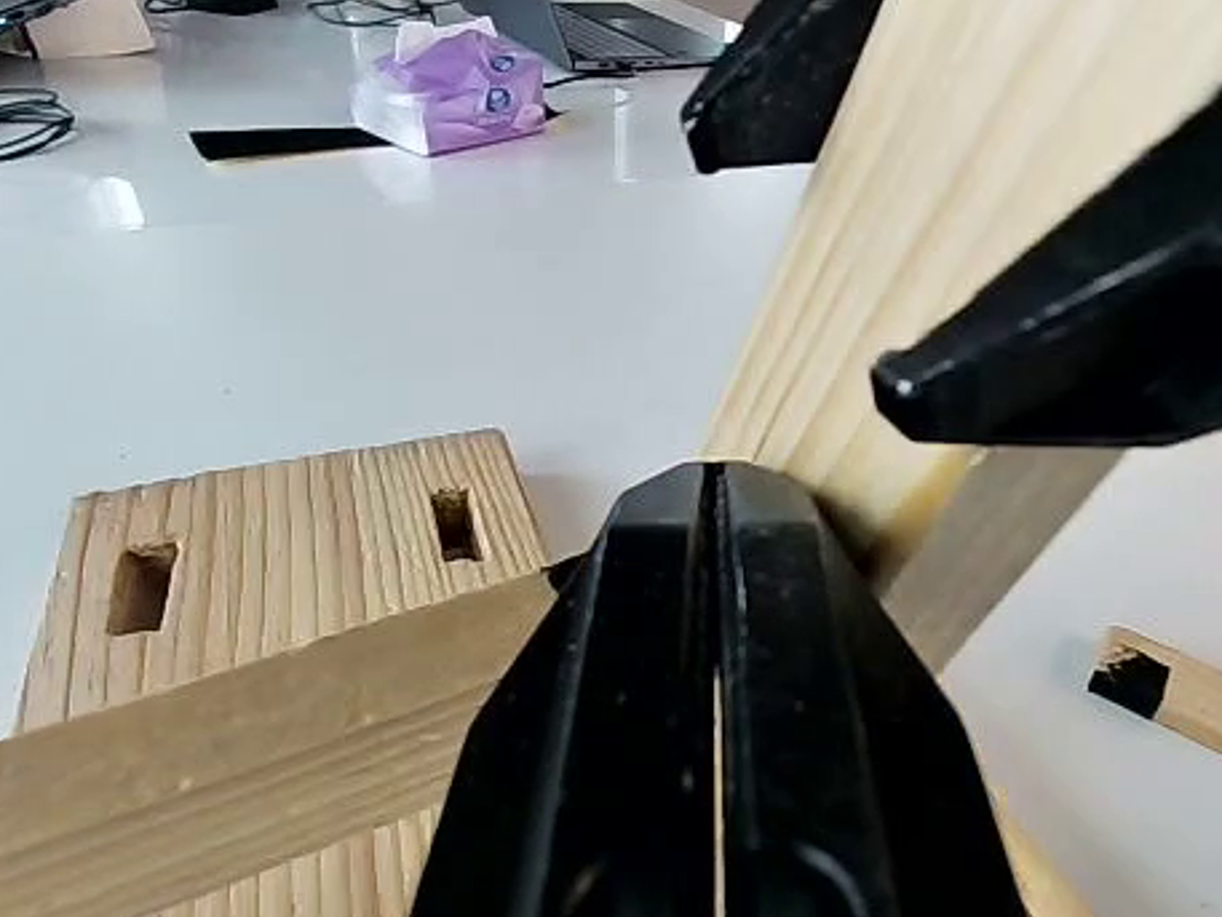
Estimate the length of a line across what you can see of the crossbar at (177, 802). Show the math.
Actual size ~ 2.6 cm
Edge pixels: (145, 699), (206, 891)
Size in the image = sqrt((206 - 145)**2 + (891 - 699)**2) = 201 px
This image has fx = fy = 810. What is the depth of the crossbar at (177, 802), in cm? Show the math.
Distance = focal length * actual size / size in the image = 810 * 2.6 / 201 = 10.5 cm
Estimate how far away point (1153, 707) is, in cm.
23.0
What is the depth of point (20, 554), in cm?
26.4
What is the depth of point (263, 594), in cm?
22.2
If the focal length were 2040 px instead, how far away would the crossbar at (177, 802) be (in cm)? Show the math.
Distance = focal length * actual size / size in the image = 2040 * 2.6 / 201 = 26.4 cm
